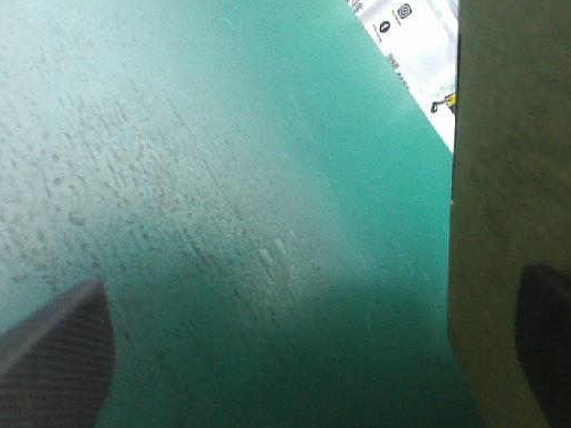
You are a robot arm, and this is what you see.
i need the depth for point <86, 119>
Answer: 330mm
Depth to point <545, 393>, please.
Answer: 110mm
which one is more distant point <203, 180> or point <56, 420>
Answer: Point <203, 180>
